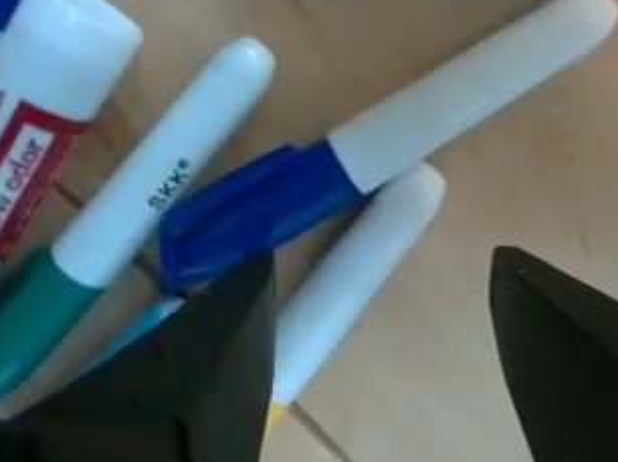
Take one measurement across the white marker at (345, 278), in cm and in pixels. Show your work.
Actual size ≈ 1.1 cm
Edge pixels: (320, 260), (370, 297)
Size in pixels = √((370 - 320)² + (297 - 260)²) = 62 px
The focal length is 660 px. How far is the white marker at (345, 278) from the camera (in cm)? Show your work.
Depth = focal length · actual size / size in pixels = 660 · 1.1 / 62 = 11.7 cm
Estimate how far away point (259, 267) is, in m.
0.10
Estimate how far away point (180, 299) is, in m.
0.12
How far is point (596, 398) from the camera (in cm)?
7.7
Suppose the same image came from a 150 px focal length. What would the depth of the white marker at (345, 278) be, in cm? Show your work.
Depth = focal length · actual size / size in pixels = 150 · 1.1 / 62 = 2.7 cm
